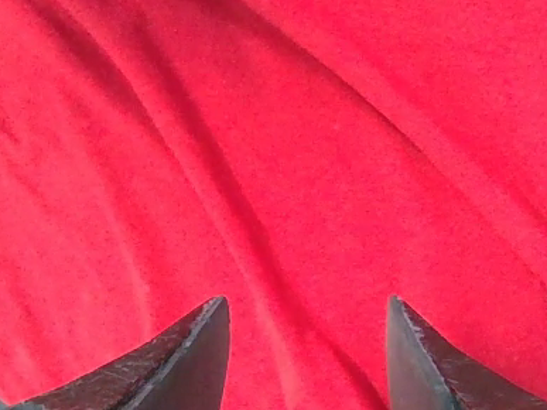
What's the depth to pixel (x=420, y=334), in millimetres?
111mm
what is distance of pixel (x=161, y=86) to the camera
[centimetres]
27cm
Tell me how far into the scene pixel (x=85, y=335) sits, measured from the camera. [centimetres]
32cm
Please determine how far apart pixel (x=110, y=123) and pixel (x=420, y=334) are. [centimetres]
23cm
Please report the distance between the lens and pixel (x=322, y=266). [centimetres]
25cm
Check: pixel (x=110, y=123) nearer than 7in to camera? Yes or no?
no
